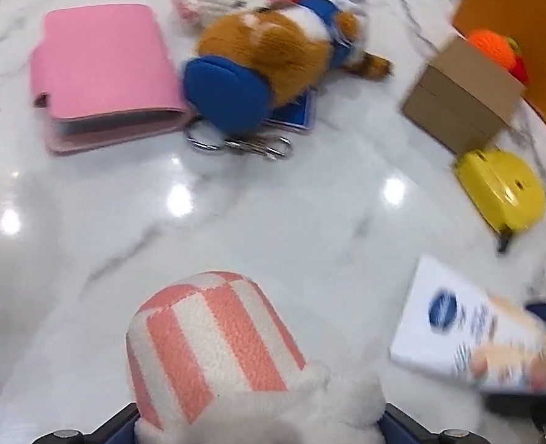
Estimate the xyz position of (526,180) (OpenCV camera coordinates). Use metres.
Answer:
(0.156, -0.031, 0.255)

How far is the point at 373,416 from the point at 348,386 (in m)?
0.011

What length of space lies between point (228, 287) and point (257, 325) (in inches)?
0.57

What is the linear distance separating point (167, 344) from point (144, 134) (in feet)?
0.469

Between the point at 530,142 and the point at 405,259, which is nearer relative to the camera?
the point at 405,259

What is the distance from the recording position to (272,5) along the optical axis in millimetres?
220

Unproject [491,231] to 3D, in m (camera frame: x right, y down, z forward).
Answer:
(0.129, 0.002, 0.252)

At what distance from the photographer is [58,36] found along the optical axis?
232 mm

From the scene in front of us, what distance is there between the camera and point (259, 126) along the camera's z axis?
0.747 feet

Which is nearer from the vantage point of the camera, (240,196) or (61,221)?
(61,221)

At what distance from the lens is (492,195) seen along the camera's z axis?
244mm

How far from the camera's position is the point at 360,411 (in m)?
0.114

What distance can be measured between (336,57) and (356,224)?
0.324 ft

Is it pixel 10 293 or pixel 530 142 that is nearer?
pixel 10 293

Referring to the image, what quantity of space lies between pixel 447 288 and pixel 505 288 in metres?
0.048

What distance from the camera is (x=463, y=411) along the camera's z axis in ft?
0.628

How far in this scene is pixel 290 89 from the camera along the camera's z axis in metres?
0.225

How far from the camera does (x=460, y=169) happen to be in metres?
0.260

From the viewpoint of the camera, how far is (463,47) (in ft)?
0.874

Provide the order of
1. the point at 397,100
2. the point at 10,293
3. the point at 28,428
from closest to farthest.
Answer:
the point at 28,428
the point at 10,293
the point at 397,100

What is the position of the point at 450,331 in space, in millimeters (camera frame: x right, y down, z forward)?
(83, 49, 199)

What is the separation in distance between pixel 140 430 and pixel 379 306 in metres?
0.133

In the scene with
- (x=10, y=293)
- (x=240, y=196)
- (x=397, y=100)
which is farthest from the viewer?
(x=397, y=100)
